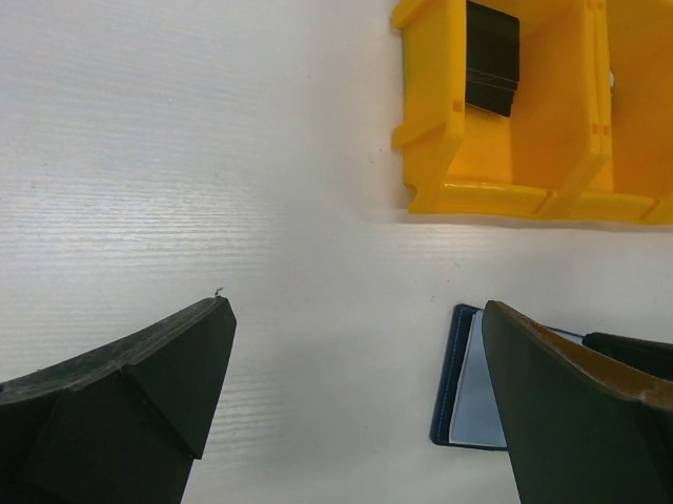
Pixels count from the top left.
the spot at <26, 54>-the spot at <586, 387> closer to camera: the spot at <586, 387>
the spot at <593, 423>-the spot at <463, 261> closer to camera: the spot at <593, 423>
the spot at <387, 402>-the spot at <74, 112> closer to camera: the spot at <74, 112>
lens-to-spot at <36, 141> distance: 0.25 m
